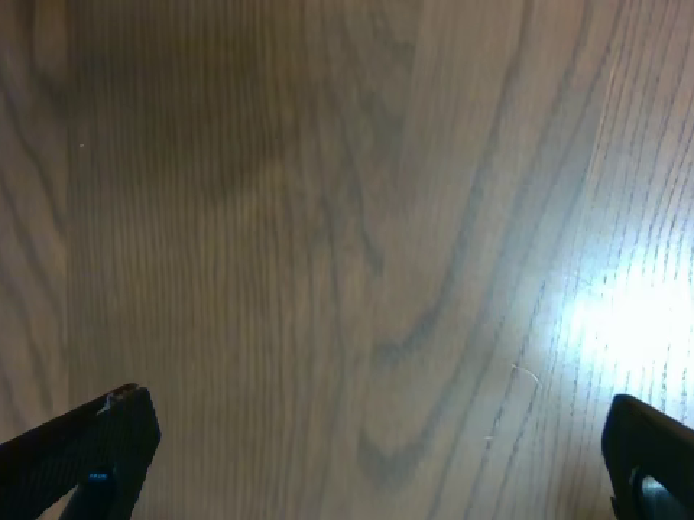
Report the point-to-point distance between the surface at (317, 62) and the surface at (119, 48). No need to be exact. roughly 10 centimeters
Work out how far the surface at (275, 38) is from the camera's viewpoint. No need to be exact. I'd say 23 centimeters.
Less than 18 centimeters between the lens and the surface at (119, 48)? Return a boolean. False
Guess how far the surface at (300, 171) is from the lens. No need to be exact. It's roughly 25 centimeters from the lens.
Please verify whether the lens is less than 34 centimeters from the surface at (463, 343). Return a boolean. True
